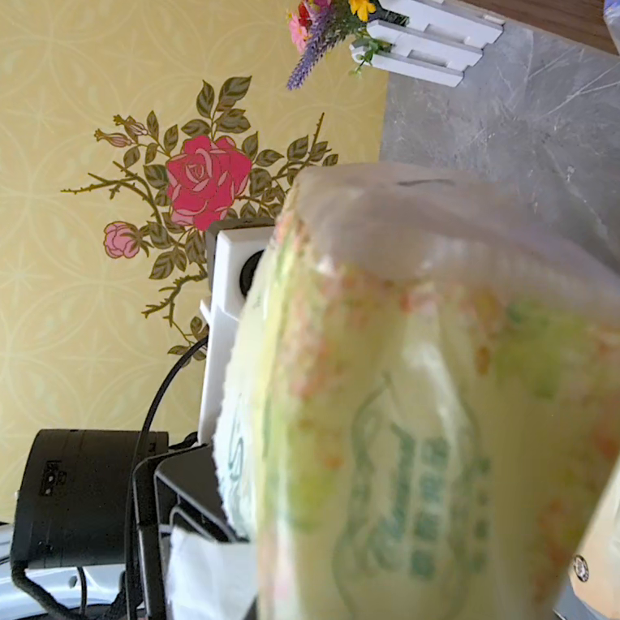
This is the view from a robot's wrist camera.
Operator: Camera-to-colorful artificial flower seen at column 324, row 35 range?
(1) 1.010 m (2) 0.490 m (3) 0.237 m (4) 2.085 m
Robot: 2
